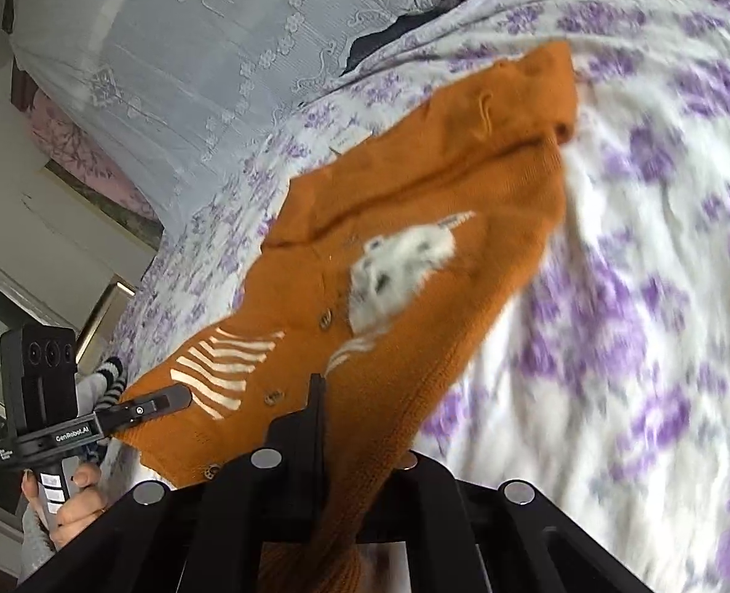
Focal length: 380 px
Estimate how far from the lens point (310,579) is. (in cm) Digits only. 7.3
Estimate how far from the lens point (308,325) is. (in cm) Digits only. 25.0
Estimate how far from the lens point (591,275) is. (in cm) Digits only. 13.6
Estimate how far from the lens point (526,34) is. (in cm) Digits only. 28.5
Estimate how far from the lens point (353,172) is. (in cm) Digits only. 34.1
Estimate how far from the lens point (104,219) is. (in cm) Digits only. 158.8
